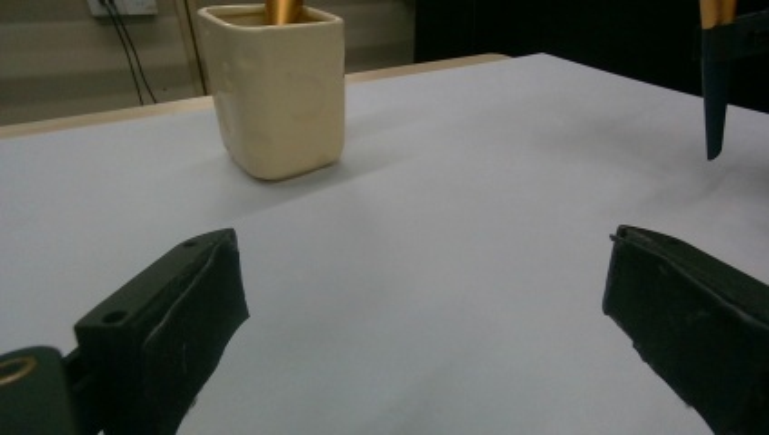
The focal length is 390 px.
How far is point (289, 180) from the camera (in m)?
0.30
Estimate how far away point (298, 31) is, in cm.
24.4
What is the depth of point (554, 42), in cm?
118.8
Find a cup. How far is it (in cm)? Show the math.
Position in the image: (272, 64)
Edge pixels: (271, 26), (271, 180)
Apparent size = 180 - 26 = 154 px
Real size ≈ 10.5 cm
Depth = focal length * real size / apparent size = 390 * 10.5 / 154 = 26.6 cm
